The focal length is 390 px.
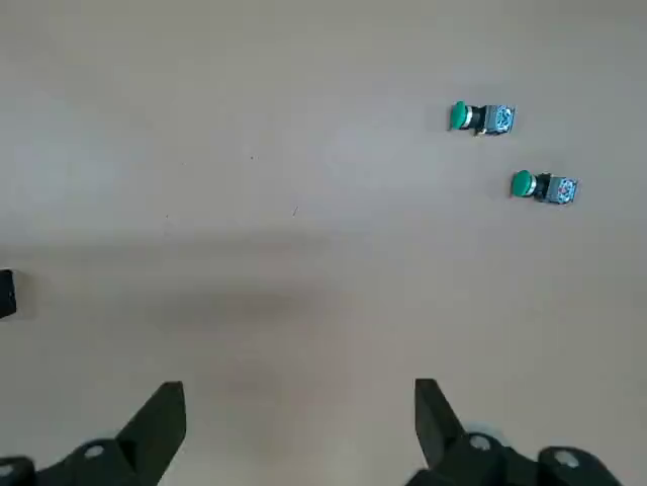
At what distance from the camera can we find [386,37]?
1.802 ft

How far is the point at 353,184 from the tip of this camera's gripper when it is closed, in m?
0.45

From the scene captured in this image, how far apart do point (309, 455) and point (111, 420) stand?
0.33 m

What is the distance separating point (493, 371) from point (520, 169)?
314mm

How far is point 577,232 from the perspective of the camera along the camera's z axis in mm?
585

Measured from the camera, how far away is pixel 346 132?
1.864 ft

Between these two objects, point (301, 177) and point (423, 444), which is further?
point (301, 177)

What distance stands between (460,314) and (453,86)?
0.34 meters

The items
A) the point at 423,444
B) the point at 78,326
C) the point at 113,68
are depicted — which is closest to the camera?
the point at 423,444

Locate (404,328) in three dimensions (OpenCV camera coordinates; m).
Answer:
(0.124, 0.130, 0.609)

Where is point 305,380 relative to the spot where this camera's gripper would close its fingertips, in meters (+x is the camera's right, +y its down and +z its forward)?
(-0.022, 0.161, 0.467)

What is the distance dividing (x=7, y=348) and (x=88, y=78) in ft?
1.45

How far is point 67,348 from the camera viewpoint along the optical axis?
0.62 m

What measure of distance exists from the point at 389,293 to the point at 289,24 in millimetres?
415

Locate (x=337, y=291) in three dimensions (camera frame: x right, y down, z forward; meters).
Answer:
(0.019, 0.071, 0.601)

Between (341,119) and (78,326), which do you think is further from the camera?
(78,326)

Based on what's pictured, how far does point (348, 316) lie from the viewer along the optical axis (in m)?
0.61

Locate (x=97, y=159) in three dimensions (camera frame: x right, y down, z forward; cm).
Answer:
(-33.8, -12.7, 57.7)

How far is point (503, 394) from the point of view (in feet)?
2.04

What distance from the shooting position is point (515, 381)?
0.62 m

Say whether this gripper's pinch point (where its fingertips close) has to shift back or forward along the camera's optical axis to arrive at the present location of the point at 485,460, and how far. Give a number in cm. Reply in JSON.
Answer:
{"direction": "back", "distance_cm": 6.6}

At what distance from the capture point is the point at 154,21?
0.55 metres

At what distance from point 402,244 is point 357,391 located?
246 mm

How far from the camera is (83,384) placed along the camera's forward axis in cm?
62.7

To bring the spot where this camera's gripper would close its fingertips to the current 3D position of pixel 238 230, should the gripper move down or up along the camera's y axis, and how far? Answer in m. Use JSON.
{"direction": "up", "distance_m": 0.076}

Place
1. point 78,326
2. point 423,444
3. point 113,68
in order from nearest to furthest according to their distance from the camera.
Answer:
point 423,444, point 113,68, point 78,326

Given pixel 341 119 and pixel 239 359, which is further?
pixel 239 359
